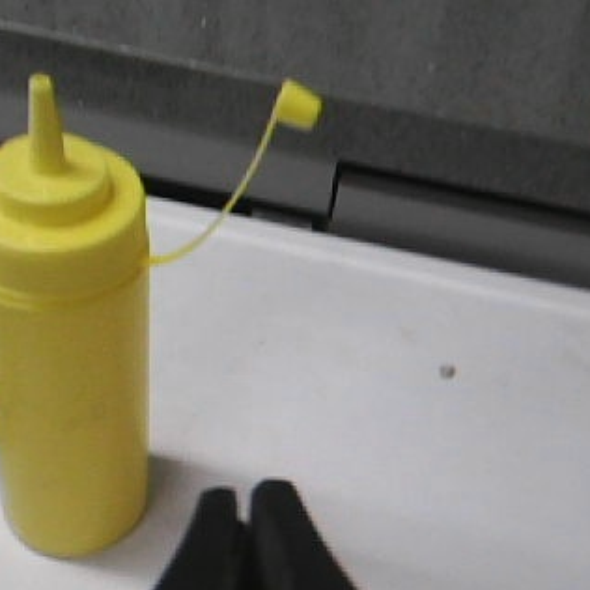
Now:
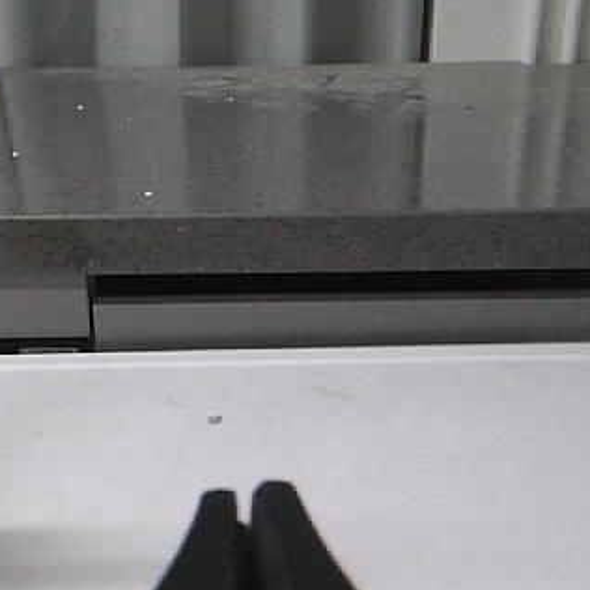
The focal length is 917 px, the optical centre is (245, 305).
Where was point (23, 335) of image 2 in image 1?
[259, 196]
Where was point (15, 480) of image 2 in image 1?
[233, 402]
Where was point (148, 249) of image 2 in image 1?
[418, 150]
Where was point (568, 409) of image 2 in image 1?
out of view
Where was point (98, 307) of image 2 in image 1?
[342, 188]
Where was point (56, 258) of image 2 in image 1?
[313, 137]
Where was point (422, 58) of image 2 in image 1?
out of view
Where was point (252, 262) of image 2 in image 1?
[535, 190]
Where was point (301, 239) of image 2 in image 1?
out of view
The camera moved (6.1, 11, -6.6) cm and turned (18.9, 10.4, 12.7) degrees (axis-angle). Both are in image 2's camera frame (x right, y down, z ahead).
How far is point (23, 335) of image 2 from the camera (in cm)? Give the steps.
Match in image 1: (259, 196)
Lens distortion: small
Without the rotation = (259, 196) rotated by (-18.9, -10.4, -12.7) degrees = (99, 520)
Disparity in y = 520 - 335 = 185 px
Pixels from centre = 520 - 305 = 215 px
Depth = (focal length * move down - pixels from centre * move ahead) / disparity = (917 * 11 - 215 * (-6.6)) / 185 = (10087 - (-1419)) / 185 = 11506 / 185 = 62.2 cm
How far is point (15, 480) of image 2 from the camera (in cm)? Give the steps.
Match in image 1: (233, 402)
Lens distortion: small
Without the rotation = (233, 402) rotated by (-18.9, -10.4, -12.7) degrees = (115, 755)
Disparity in y = 755 - 480 = 275 px
Pixels from centre = 755 - 305 = 450 px
Depth = (focal length * move down - pixels from centre * move ahead) / disparity = (917 * 11 - 450 * (-6.6)) / 275 = (10087 - (-2970)) / 275 = 13057 / 275 = 47.5 cm
